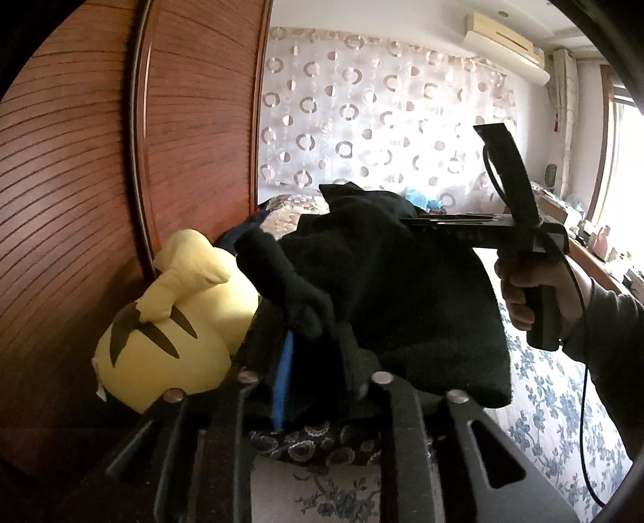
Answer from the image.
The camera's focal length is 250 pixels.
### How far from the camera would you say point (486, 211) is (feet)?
5.9 feet

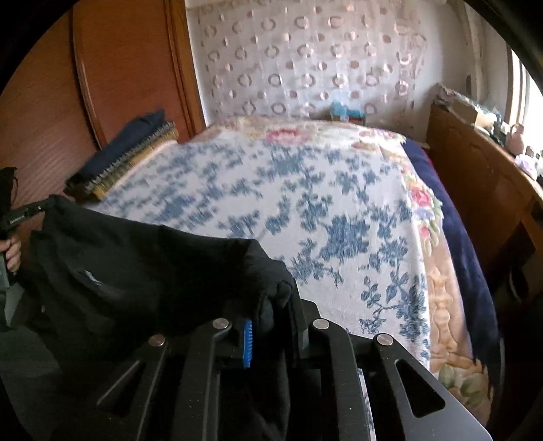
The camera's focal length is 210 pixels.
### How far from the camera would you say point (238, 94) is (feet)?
6.0 feet

